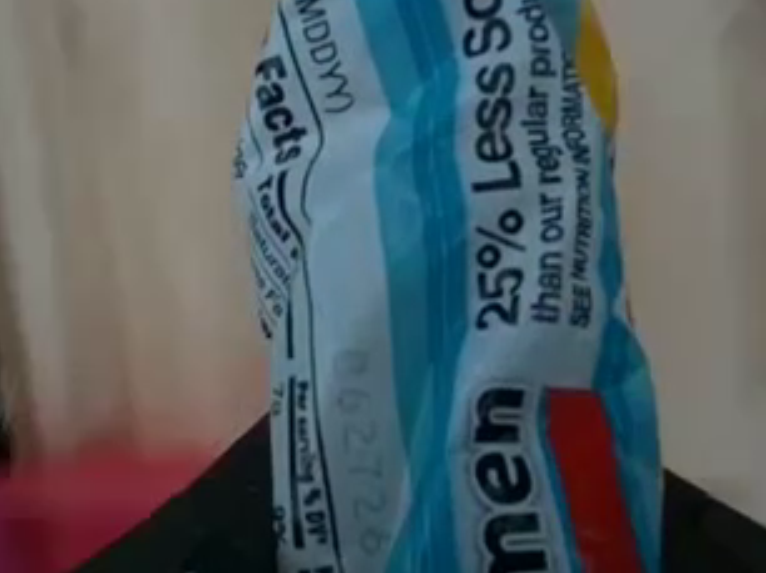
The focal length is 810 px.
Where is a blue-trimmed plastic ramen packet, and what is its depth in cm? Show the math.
Pixel: (439, 289)
Endpoints: (258, 307), (622, 275)
Span in pixels = sqrt((622 - 258)^2 + (307 - 275)^2) = 365 px
Real span ≈ 2.9 cm
Depth = focal length * real span / span in pixels = 810 * 2.9 / 365 = 6.4 cm
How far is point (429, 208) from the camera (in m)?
0.062
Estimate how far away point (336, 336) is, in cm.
6.2
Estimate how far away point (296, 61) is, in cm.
6.9
